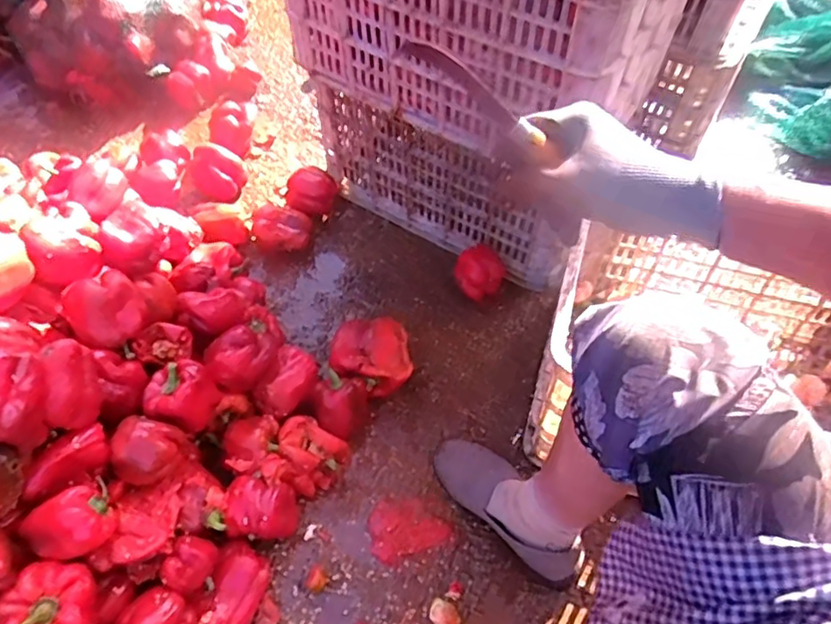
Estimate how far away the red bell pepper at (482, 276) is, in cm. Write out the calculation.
Opposite edges: (479, 243), (479, 301)
True size ~ 10.3 cm
Size in the image = 301 - 243 = 58 px
Focal length ~ 590 px
Depth = focal length * true size / size in the image = 590 * 10.3 / 58 = 104.8 cm
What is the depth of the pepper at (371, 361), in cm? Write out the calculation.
Opposite edges: (328, 362), (412, 363)
True size ~ 13.5 cm
Size in the image = sqrt((412 - 328)**2 + (363 - 362)**2) = 84 px
Depth = focal length * true size / size in the image = 590 * 13.5 / 84 = 94.8 cm
